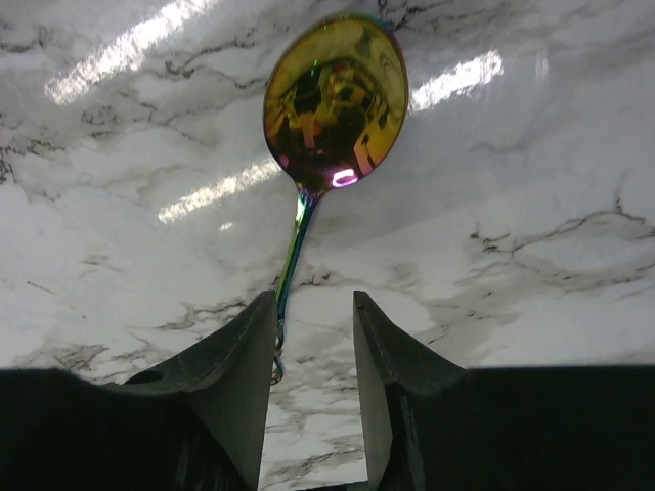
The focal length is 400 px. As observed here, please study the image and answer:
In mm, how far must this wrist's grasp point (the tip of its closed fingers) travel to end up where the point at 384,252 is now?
41

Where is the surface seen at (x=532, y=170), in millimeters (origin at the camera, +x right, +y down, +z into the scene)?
(73, -28, 144)

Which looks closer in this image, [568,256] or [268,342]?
[268,342]

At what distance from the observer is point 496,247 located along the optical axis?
0.545 feet

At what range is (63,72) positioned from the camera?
0.133 metres

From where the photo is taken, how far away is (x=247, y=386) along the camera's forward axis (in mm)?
95

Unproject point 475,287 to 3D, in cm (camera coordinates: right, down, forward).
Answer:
(6.5, 1.8, 18.1)

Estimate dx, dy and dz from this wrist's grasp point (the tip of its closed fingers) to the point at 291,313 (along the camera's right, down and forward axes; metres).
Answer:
(-0.013, 0.013, 0.050)

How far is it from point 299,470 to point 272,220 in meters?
0.232

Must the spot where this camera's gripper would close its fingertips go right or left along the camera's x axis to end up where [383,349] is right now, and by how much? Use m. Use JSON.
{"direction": "right", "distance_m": 0.018}

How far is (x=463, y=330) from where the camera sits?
0.651ft

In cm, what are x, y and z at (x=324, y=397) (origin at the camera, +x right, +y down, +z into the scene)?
(-0.3, 9.1, 24.3)

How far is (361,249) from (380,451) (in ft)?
0.348

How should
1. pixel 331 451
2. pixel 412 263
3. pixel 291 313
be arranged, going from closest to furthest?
1. pixel 412 263
2. pixel 291 313
3. pixel 331 451

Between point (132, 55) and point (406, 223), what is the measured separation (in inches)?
4.45

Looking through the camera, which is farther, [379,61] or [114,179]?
[114,179]

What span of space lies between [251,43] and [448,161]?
3.04 inches

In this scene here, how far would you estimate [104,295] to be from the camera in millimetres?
199

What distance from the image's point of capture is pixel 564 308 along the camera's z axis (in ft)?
0.608

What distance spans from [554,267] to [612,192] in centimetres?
3.8

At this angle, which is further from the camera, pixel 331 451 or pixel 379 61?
pixel 331 451

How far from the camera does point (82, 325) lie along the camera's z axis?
0.707 ft

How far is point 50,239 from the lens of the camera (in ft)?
0.587

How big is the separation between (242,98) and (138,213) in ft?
0.228

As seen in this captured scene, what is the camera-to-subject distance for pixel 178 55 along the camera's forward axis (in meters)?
0.128

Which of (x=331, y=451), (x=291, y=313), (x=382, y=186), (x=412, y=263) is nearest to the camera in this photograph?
(x=382, y=186)

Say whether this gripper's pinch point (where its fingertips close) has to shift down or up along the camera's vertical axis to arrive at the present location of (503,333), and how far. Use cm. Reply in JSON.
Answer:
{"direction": "down", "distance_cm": 2.3}
